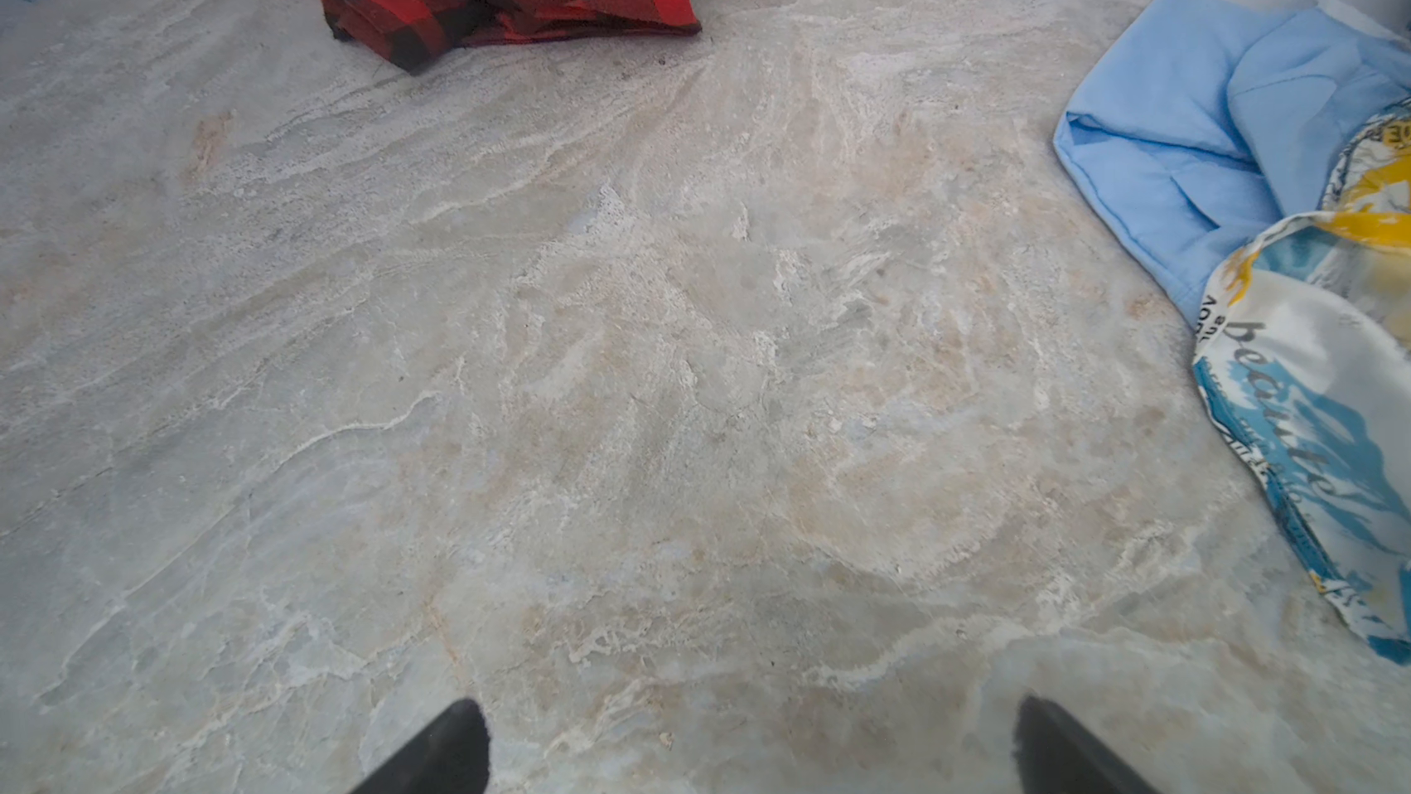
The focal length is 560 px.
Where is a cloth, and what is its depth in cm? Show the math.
Position in the image: (1212, 118)
Endpoints: (1135, 22), (1318, 200)
Apparent size = √((1318 - 1135)² + (200 - 22)²) = 255 px
True size ≈ 16.3 cm
Depth = focal length · true size / apparent size = 560 · 16.3 / 255 = 35.8 cm
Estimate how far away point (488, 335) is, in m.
0.278
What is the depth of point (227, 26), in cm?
37.0
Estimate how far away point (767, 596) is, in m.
0.230
